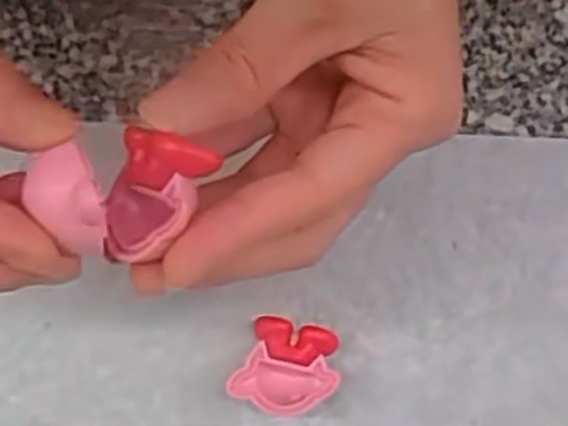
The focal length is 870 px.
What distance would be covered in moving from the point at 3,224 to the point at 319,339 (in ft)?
0.475

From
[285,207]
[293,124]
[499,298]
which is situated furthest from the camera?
[499,298]

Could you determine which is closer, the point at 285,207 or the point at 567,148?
the point at 285,207

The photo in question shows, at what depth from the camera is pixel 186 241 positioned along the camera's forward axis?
0.710ft

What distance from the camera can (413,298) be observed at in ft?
1.092

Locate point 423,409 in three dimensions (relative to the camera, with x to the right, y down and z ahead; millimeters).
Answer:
(52, 73, 326)

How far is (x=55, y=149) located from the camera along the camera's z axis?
213 mm

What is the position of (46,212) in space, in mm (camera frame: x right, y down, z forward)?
(-56, 0, 212)

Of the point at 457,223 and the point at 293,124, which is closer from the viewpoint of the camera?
the point at 293,124

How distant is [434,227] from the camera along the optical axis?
0.336 m

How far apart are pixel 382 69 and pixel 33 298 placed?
18.4 centimetres

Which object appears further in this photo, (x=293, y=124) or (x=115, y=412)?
(x=115, y=412)

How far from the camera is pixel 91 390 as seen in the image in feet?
1.099

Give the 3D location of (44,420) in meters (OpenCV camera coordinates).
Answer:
(-0.089, 0.077, 0.335)

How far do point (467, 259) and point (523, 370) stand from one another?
4.6 cm

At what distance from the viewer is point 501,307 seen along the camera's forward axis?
12.91 inches

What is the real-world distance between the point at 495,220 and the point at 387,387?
7.6cm

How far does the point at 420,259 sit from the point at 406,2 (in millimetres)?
137

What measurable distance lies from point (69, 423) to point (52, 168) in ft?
0.499

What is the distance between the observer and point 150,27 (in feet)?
1.167

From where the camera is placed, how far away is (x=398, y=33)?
22.0cm

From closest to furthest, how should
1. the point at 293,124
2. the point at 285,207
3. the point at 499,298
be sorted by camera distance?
the point at 285,207
the point at 293,124
the point at 499,298

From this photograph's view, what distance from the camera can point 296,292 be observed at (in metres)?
0.333
